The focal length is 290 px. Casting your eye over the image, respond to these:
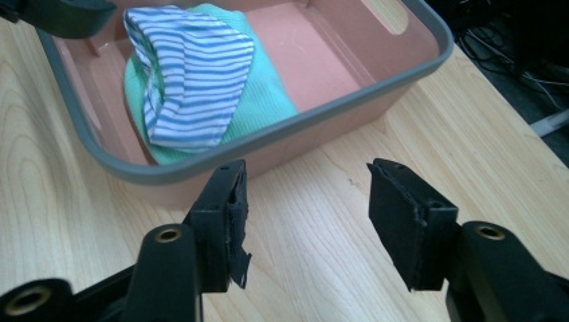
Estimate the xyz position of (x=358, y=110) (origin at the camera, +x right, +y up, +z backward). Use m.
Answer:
(0.057, 0.039, -0.219)

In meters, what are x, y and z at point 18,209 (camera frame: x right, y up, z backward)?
(-0.180, -0.033, -0.197)

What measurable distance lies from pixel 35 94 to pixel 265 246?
22.2cm

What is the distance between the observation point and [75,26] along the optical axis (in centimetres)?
9.0

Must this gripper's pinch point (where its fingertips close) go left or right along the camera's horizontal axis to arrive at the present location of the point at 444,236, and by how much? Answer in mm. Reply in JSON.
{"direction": "right", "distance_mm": 30}

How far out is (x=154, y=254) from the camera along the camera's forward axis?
0.199 feet

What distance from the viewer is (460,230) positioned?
0.226ft

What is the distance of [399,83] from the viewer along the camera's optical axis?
201 millimetres

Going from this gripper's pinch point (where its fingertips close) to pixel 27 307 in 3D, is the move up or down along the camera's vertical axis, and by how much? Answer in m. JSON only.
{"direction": "down", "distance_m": 0.018}

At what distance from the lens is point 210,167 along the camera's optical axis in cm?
15.5

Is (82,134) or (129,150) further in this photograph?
(129,150)

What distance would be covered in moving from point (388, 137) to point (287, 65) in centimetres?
12.4

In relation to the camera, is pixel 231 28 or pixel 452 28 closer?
pixel 231 28

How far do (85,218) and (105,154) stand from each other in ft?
0.314

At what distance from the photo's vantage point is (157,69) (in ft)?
0.752

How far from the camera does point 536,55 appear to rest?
4.079 feet

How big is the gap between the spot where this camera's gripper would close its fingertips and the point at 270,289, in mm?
126

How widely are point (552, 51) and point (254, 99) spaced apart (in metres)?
1.511

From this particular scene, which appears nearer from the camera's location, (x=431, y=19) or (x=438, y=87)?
(x=431, y=19)

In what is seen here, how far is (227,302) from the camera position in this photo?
0.197 m

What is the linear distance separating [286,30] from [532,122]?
1.557m

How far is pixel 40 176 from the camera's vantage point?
0.208 m

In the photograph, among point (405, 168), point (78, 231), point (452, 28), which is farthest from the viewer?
point (452, 28)

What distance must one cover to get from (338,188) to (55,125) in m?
0.233

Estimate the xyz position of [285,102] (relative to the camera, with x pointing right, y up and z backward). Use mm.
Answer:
(2, 48, -238)

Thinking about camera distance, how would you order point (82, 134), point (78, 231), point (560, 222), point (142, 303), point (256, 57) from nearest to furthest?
point (142, 303), point (82, 134), point (78, 231), point (256, 57), point (560, 222)

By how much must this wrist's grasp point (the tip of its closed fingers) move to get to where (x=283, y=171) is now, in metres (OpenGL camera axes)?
(-0.009, 0.000, -0.137)
